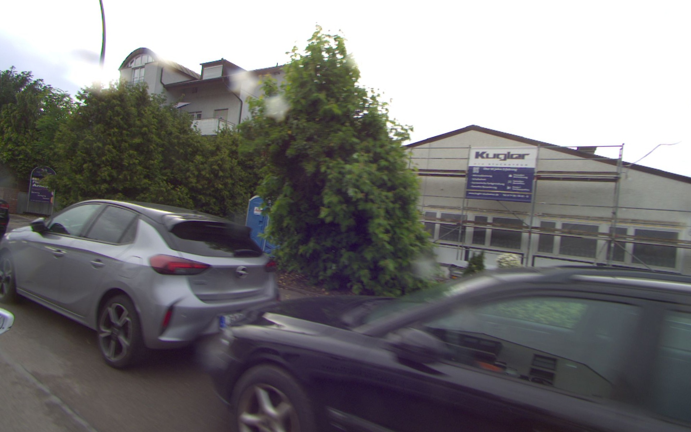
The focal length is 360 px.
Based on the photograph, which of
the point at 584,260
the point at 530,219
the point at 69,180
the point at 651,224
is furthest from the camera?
the point at 530,219

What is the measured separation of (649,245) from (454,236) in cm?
666

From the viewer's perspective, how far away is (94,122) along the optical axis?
11.3m

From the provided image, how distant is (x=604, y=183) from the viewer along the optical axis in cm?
1301

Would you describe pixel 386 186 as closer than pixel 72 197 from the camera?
Yes

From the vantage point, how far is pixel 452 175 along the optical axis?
1517cm

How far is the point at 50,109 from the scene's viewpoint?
16.6m

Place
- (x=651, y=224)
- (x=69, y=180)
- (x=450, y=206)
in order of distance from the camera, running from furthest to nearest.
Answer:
(x=450, y=206) > (x=651, y=224) > (x=69, y=180)

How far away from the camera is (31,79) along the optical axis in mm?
20690

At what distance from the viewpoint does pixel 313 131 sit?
19.6 ft

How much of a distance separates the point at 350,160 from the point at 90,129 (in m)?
9.62

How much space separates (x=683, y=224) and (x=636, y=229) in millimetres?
1249

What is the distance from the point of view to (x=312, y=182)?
22.9 feet

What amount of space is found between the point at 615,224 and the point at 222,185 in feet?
46.9

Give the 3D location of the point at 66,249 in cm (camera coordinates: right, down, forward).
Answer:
(-286, 24, 363)

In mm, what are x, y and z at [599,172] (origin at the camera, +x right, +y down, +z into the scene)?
(9301, -1899, 13107)

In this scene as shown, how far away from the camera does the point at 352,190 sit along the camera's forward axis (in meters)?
5.60

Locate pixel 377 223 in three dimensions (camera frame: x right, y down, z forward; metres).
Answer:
(0.51, -0.04, 5.92)

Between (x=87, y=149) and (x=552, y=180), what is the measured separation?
1612cm

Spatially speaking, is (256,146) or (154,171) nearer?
(256,146)

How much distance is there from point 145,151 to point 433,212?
459 inches

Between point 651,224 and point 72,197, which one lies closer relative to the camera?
point 72,197

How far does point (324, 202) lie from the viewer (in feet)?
19.3
